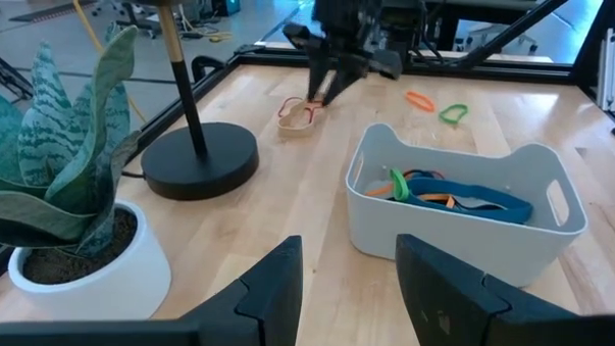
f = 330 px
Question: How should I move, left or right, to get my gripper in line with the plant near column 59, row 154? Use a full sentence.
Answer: To reach the plant near column 59, row 154, the hand has to go left.

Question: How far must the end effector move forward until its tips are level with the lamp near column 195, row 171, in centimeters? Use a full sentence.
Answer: Counting only the direction the gripper points, the lamp near column 195, row 171 is ahead of the jaw tips by 29.3 centimeters.

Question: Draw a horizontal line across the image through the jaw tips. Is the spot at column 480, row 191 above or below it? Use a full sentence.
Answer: In the image, the spot at column 480, row 191 is above the jaw tips.

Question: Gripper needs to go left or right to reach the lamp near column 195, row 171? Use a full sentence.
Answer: Horizontally, the lamp near column 195, row 171 is offset from the gripper to the left.

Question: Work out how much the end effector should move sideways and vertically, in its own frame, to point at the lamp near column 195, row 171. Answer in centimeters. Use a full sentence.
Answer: Aligning the claw with the lamp near column 195, row 171 in gripper coordinates takes 16.2 centimeters left and 6.6 centimeters down.

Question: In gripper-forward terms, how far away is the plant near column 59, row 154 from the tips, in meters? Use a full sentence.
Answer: Measured along the approach axis, the fingertips are short of the plant near column 59, row 154 by 0.116 meters.

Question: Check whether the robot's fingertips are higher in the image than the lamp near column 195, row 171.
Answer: No.

